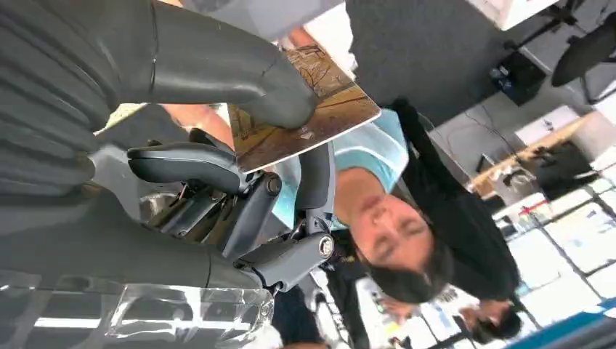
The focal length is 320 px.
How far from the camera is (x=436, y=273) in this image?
636 mm

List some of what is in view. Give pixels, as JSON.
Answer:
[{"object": "brown printed card", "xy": [336, 116]}]

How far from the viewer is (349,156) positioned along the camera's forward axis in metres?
0.80
